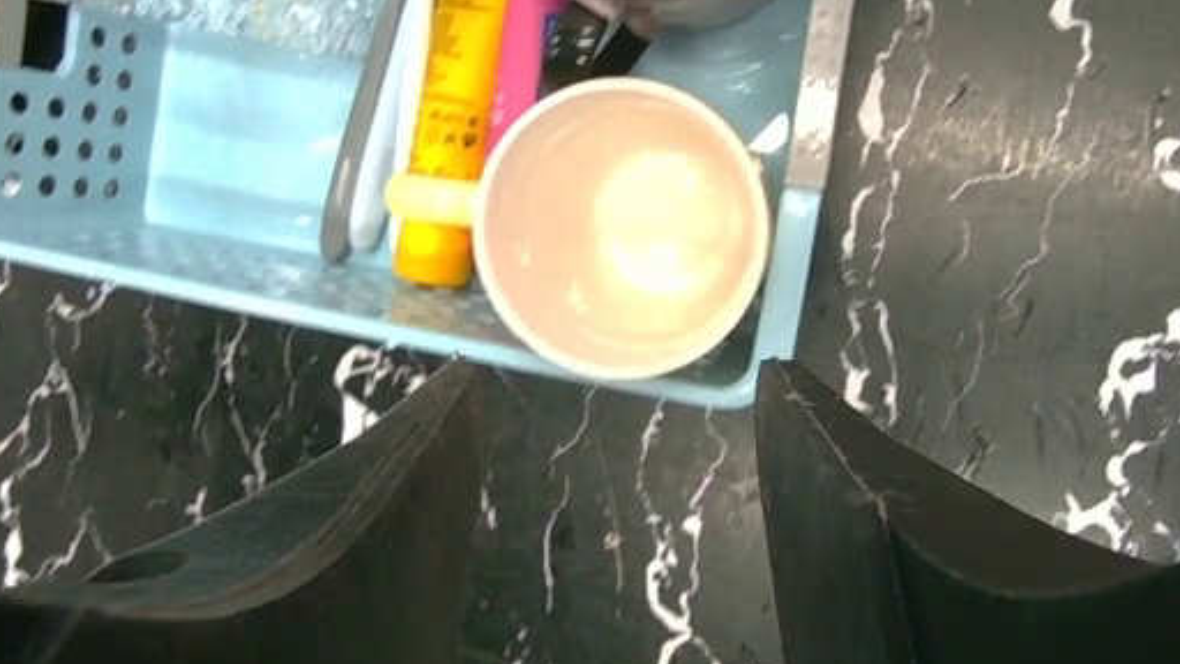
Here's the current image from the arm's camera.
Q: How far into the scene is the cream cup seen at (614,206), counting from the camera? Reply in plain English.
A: Relative to the camera, the cream cup seen at (614,206) sits at a depth of 27.2 centimetres.
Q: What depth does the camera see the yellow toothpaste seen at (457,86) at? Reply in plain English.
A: The yellow toothpaste seen at (457,86) is at a depth of 36.0 centimetres.
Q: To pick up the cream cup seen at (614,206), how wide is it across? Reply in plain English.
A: From the image, the width of the cream cup seen at (614,206) is estimated at 8.1 centimetres.
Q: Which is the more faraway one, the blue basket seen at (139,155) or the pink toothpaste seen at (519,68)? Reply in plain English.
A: Given the blue basket seen at (139,155) and the pink toothpaste seen at (519,68), the farther one from the lens is the blue basket.
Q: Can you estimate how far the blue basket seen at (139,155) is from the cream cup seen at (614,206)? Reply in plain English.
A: Going straight from the cream cup seen at (614,206) to the blue basket seen at (139,155) covers 24.8 centimetres.
